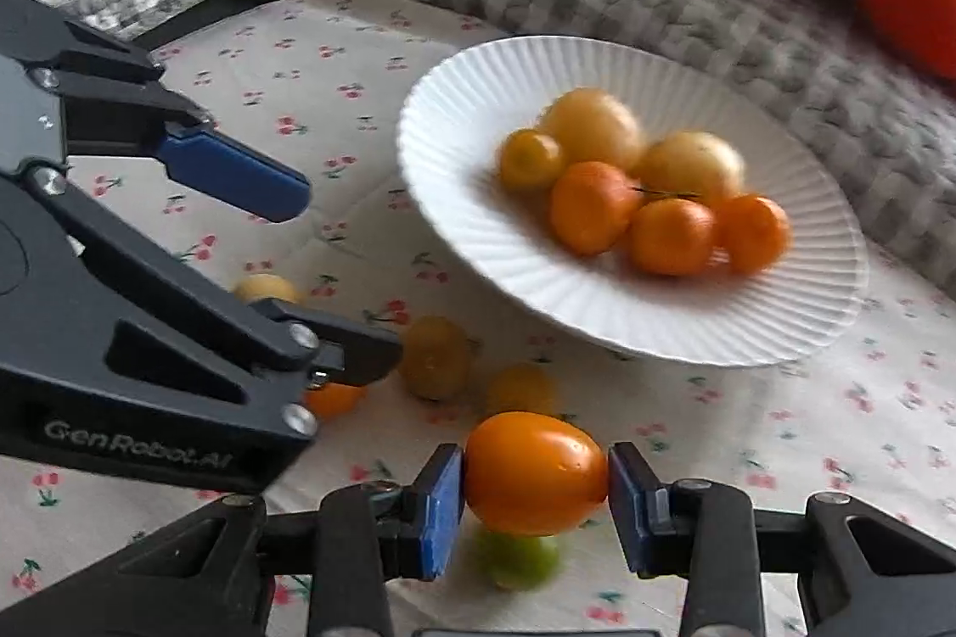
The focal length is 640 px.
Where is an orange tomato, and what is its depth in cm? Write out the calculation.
Pixel: (532, 472)
Edges: (535, 414), (535, 535)
Apparent size = 535 - 414 = 121 px
Real size: about 2.7 cm
Depth = focal length * real size / apparent size = 640 * 2.7 / 121 = 14.3 cm
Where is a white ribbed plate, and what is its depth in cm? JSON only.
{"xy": [717, 320], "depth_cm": 23.7}
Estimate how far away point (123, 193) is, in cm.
24.1
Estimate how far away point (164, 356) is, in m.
0.089
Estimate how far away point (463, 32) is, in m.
0.378
